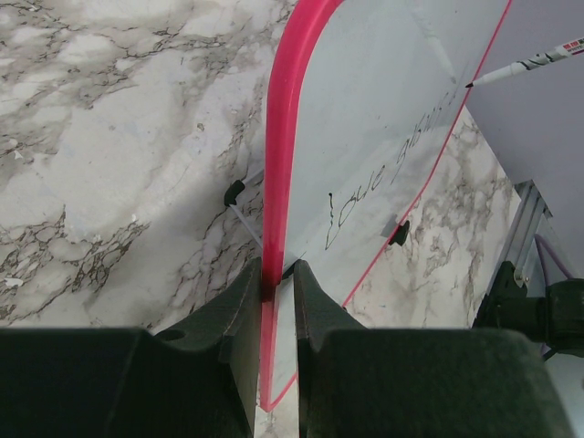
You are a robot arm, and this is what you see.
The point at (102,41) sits 11.4 inches from the camera.
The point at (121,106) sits 11.3 inches from the camera.
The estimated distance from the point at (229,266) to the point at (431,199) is 12.7 inches.
